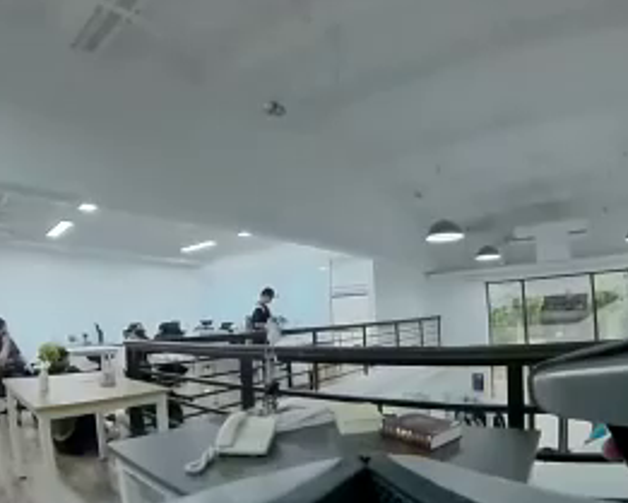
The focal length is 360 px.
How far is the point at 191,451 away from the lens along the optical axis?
40.21 inches

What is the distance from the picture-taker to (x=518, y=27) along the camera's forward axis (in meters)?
2.680

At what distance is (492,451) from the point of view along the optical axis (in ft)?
2.819

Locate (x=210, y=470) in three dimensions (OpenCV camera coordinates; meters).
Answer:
(-0.294, 0.588, 0.879)

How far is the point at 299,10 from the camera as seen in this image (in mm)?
2699

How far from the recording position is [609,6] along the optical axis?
2166mm

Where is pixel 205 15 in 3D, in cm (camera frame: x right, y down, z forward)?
(-90.2, -190.7, 267.3)

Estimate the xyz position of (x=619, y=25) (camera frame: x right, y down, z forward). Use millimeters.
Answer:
(2647, -2115, 2322)

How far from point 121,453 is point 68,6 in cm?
299.3

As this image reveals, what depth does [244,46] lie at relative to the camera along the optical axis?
309.6cm

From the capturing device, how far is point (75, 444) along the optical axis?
9.107 feet

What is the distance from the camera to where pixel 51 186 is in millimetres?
2493

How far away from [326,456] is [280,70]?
3.475m

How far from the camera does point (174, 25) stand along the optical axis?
2730mm
